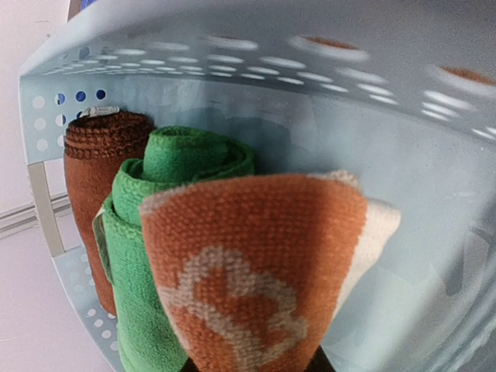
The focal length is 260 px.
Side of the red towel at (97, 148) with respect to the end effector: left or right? Confirmed: left.
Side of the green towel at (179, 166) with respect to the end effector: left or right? Confirmed: left.
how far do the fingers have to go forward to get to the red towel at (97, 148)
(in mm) The red towel at (97, 148) is 53 mm ahead.
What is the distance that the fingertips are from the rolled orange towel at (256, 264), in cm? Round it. My estimate: 6 cm.
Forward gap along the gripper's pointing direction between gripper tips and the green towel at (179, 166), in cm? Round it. Close to 2 cm.
